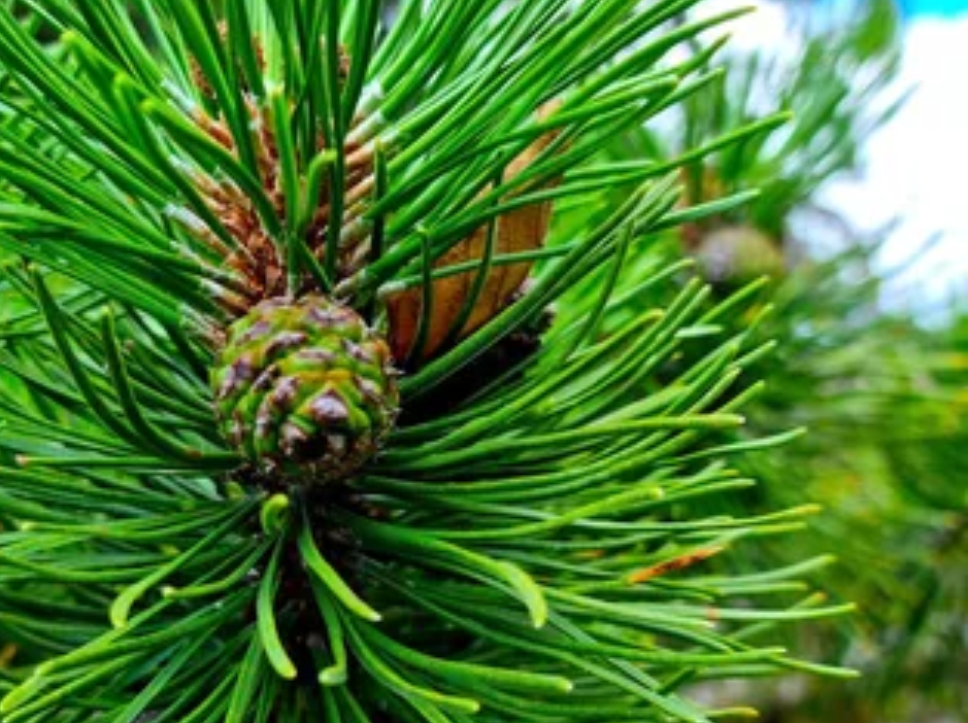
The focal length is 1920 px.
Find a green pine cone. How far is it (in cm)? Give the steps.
Pixel: (304, 390)
Edge pixels: (264, 301), (347, 477)
Apparent size = √((347 − 264)² + (477 − 301)²) = 195 px
Real size ≈ 2.3 cm
Distance = focal length × real size ÷ apparent size = 1920 × 2.3 ÷ 195 = 22.6 cm
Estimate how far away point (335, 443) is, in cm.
22.5
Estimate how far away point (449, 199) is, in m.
0.233
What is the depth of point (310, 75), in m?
0.217
